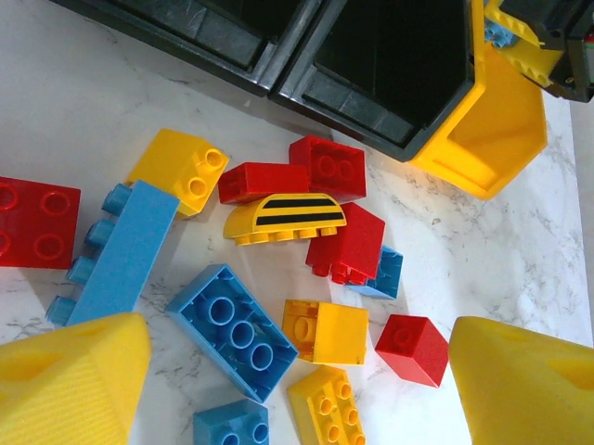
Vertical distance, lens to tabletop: 7 inches
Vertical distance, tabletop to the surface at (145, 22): 1 inch
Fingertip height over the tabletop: 4 inches
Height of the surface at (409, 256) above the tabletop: 0 inches
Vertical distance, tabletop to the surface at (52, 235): 1 inch
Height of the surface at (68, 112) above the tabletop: 0 inches
